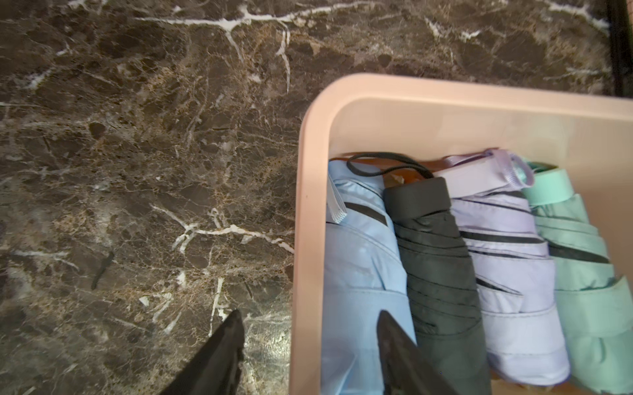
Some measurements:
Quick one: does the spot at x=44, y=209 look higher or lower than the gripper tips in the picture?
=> The spot at x=44, y=209 is higher in the picture.
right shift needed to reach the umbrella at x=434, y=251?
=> yes
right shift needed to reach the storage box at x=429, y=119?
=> yes
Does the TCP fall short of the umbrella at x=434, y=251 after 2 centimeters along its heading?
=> yes
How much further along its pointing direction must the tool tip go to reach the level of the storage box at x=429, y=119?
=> Close to 0.070 meters.
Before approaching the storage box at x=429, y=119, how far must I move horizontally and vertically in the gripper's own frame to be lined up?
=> It's 0.069 meters to the right and 0.068 meters up in the gripper's frame.
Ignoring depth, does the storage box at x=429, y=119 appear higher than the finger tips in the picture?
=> Yes.
